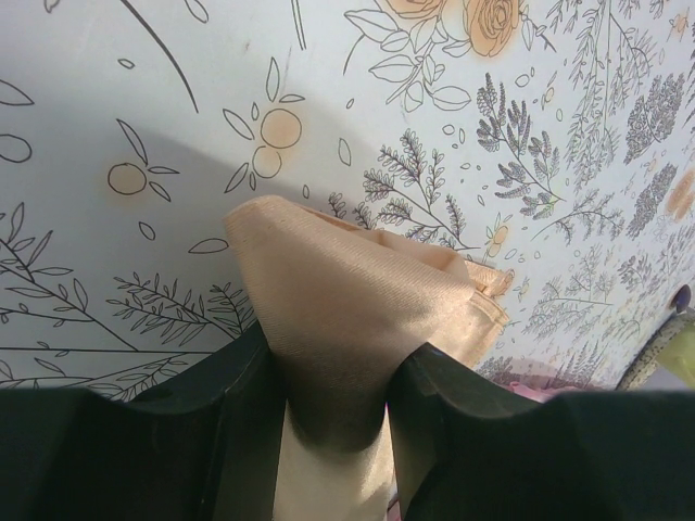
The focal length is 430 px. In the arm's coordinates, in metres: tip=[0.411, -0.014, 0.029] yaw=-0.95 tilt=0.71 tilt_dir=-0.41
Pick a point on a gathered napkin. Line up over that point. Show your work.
Gathered napkin: pixel (349, 297)
Going straight down, the gripper lands at: (315, 299)
Error right in the image ≈ -0.018 m, after correcting for the viewing angle (in raw pixels, the point is right of the landing spot)
Error up in the image ≈ 0.033 m
Image right, in the arm's axes = (cos(yaw), sin(yaw)) = (cos(-0.95), sin(-0.95)) = (0.582, -0.813)
Image up, in the arm's axes = (-sin(yaw), cos(yaw)) = (0.813, 0.582)
Move = error right · image right + error up · image up = -0.018 · (0.582, -0.813) + 0.033 · (0.813, 0.582) = (0.016, 0.034) m
New position = tip + move = (0.411, -0.014) + (0.016, 0.034) = (0.427, 0.020) m
Distance to move = √(0.016² + 0.034²) = 0.038 m
Lined up already (within 0.02 m)? 0.038 ≥ 0.02, so no
